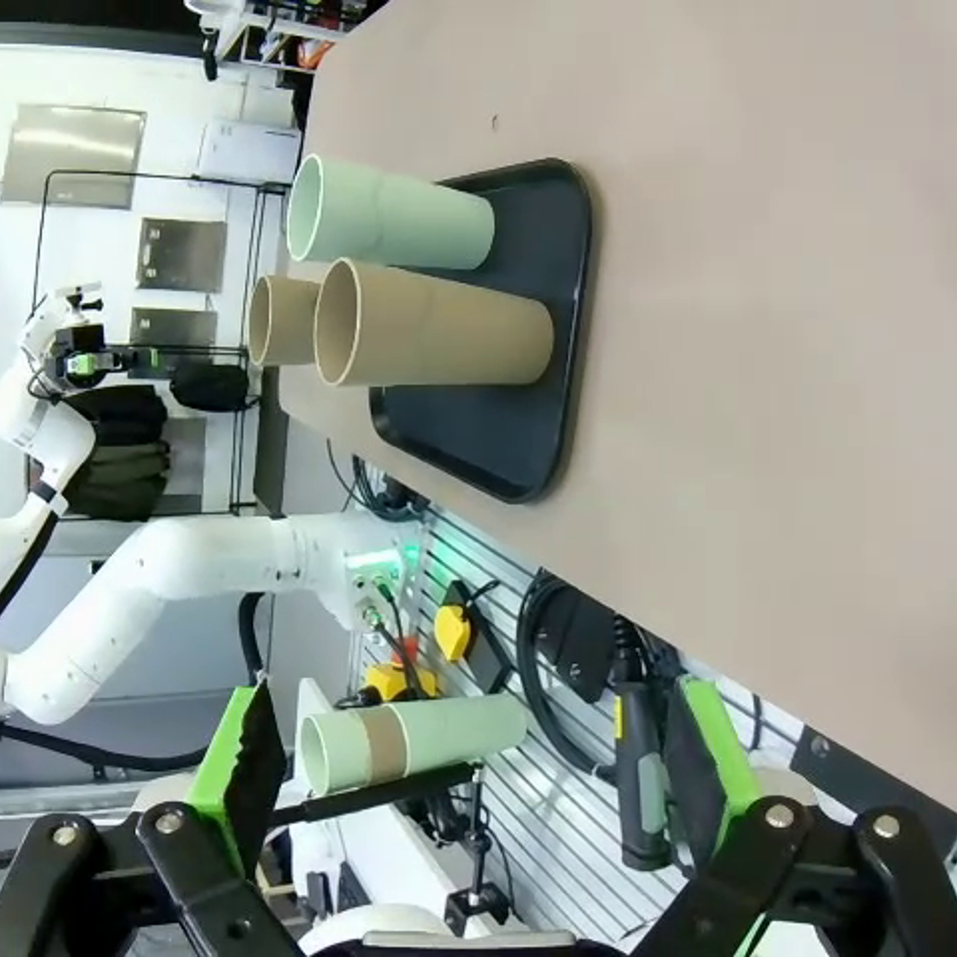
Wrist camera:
Q1. I'm about to grab the tan cup at (391,327). How wide is it, in mm?
A1. 70 mm

Q2. Give the depth of the tray relative to the camera. Measure in mm.
A2. 589 mm

Q3. How long is the tan cup at (391,327) in reality, in mm?
A3. 172 mm

